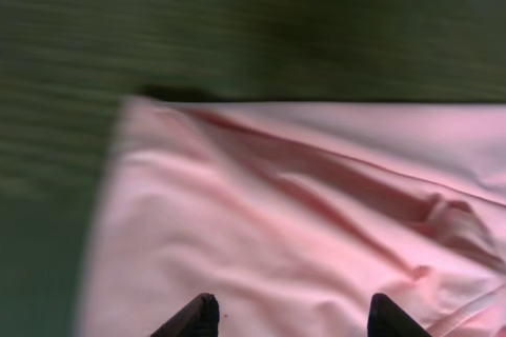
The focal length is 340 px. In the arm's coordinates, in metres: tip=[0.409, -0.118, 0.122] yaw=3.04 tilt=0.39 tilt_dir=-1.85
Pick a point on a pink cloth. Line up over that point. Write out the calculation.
Pink cloth: pixel (292, 206)
Spot straight below the gripper: (272, 226)
Error right in the picture ≈ 0.013 m
Error up in the picture ≈ 0.013 m
Picture right, in the arm's axes = (cos(yaw), sin(yaw)) = (cos(3.04), sin(3.04)) = (-0.995, 0.101)
Picture up, in the arm's axes = (-sin(yaw), cos(yaw)) = (-0.101, -0.995)
Move = error right * picture right + error up * picture up = 0.013 * (-0.995, 0.101) + 0.013 * (-0.101, -0.995) = (-0.014, -0.012) m
Target = tip + move = (0.409, -0.118) + (-0.014, -0.012) = (0.395, -0.130) m
Distance to move = sqrt((-0.014)^2 + (-0.012)^2) = 0.018 m
Lined up before moving (within 0.02 m)? 0.018 < 0.02, so yes
